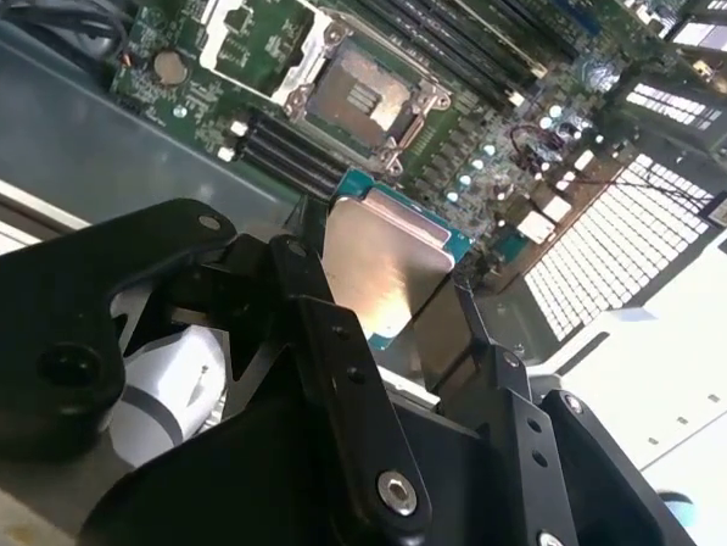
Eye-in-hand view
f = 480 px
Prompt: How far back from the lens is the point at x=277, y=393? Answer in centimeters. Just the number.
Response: 8

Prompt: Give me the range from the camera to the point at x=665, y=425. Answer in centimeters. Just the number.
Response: 53

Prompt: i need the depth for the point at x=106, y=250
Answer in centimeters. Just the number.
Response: 8

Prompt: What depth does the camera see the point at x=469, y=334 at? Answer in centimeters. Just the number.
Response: 13

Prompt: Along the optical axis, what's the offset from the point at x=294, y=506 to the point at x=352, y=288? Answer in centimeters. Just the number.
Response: 9

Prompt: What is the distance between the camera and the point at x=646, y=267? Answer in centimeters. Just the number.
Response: 25

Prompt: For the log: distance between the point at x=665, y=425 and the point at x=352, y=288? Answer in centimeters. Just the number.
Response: 54

